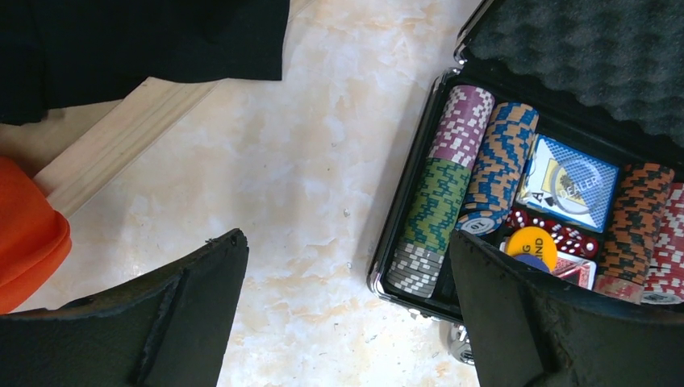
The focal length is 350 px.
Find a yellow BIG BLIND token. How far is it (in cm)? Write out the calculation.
Location: (531, 241)
Opposite edges: (531, 254), (540, 228)
Size in the image = sqrt((540 - 531)^2 + (254 - 228)^2) = 28 px
Physical size ≈ 2.5 cm
Depth = focal length * physical size / size in the image = 350 * 2.5 / 28 = 31.2 cm
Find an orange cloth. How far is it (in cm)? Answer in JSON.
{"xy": [34, 226], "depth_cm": 20.0}
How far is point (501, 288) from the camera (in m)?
0.099
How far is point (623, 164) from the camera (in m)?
0.324
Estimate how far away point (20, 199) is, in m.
0.201
